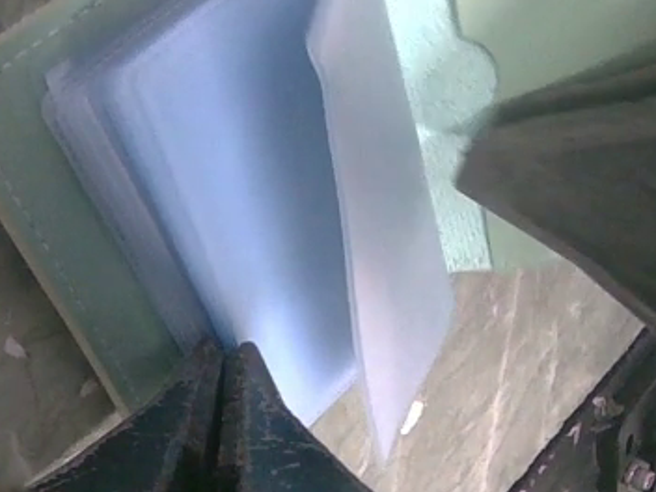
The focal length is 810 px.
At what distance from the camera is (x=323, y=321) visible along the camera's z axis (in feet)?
0.507

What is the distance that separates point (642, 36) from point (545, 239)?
0.041 m

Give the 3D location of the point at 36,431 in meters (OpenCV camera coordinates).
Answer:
(-0.050, 0.032, 0.134)

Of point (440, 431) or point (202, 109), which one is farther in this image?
point (440, 431)

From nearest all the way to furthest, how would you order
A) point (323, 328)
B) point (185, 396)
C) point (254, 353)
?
point (185, 396), point (254, 353), point (323, 328)

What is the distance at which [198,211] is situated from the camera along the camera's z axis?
0.408ft

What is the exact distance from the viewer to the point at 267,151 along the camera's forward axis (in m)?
0.133

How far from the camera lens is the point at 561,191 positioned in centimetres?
15.2

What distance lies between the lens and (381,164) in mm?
156

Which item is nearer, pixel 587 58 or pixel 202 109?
pixel 202 109

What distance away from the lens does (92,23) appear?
0.114m

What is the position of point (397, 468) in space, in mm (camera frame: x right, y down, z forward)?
(19, 63, 228)

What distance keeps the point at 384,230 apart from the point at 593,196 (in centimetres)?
3.9

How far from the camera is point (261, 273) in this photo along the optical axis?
5.45 inches

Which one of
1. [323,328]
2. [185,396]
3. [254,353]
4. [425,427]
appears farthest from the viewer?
[425,427]

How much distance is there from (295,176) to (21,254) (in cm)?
4.7

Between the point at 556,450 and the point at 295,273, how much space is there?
20.1 centimetres

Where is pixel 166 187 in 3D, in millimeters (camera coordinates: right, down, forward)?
(-24, -9, 119)

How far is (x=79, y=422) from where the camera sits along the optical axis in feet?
0.460

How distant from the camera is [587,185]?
0.488 ft

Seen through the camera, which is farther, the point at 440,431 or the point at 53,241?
the point at 440,431

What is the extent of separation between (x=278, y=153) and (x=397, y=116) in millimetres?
32

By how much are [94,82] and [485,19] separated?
0.268ft
